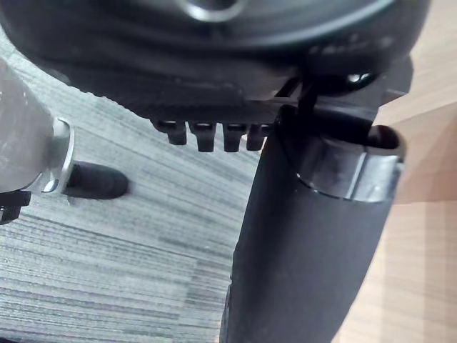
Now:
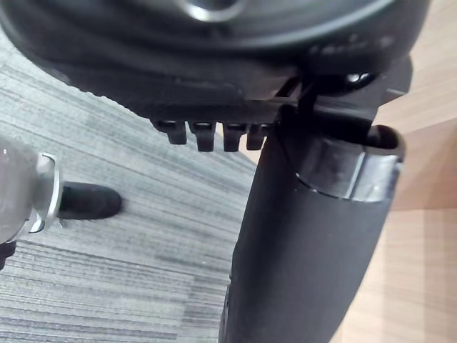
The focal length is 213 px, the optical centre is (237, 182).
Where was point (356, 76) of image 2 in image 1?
on the gripper
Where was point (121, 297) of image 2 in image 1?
[126, 276]
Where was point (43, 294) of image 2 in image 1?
[50, 269]
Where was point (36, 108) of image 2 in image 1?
[48, 90]
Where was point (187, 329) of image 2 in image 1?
[189, 310]
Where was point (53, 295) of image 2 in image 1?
[60, 270]
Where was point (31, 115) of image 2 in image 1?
[42, 95]
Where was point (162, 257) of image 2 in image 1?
[166, 239]
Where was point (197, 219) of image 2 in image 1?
[201, 205]
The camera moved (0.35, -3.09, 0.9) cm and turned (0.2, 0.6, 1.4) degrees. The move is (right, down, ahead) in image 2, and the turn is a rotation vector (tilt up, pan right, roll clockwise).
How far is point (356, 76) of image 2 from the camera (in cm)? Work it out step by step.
Match in image 1: it moves with the camera, so can't triangulate
Depth ≈ 5.0 cm
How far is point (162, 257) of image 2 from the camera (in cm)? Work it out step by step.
Match in image 1: (166, 239)
Lens distortion: small
With the camera's turn undone = (166, 239) rotated by (-0.2, -0.6, -1.4) degrees = (165, 242)
Parallax in y = 242 - 257 = -15 px
Pixels from centre = 242 - 182 = 60 px
Depth = (focal length × move down - pixels from centre × move ahead) / parallax = (213 × (-3.09) - 60 × 0.9) / (-15) = (-658.17 - 54) / (-15) = -712.17 / (-15) = 47.5 cm
